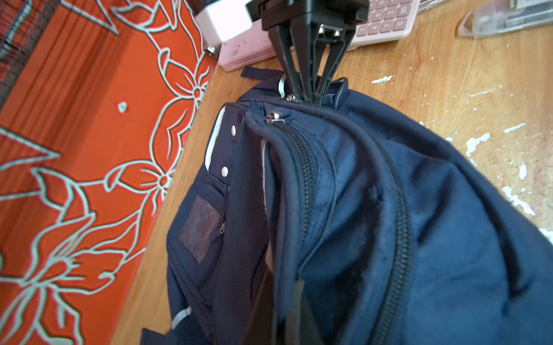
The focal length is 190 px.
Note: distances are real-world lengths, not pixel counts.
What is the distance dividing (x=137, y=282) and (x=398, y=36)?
66.1 cm

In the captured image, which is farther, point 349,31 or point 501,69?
point 501,69

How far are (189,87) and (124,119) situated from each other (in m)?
0.170

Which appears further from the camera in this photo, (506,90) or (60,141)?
(60,141)

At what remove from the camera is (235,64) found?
0.452m

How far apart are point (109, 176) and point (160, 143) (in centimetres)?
11.8

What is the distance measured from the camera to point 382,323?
83mm

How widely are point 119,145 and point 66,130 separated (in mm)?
78

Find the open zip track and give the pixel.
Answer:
(397, 239)

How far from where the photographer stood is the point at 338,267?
9.5 cm

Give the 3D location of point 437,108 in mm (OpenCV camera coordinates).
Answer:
(208, -72, 256)

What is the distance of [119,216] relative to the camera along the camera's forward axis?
42.3 cm

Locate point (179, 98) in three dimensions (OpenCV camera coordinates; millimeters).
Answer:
(-255, -160, 488)

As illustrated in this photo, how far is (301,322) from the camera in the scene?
0.062 m

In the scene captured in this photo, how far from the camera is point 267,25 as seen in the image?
0.623 ft

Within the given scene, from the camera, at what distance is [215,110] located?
18.34 inches

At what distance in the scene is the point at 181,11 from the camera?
46.1 centimetres

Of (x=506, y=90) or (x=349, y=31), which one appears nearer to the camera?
(x=349, y=31)
